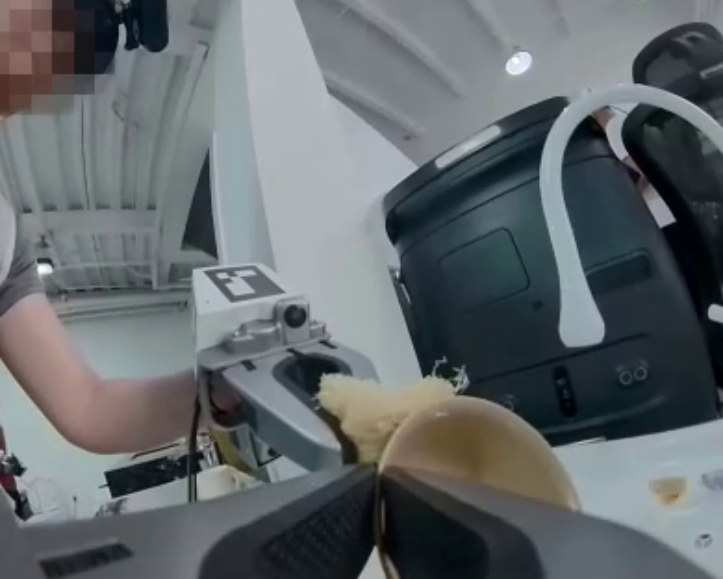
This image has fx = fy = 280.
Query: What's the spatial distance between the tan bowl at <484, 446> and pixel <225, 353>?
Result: About 6.8 inches.
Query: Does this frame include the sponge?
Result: Yes.
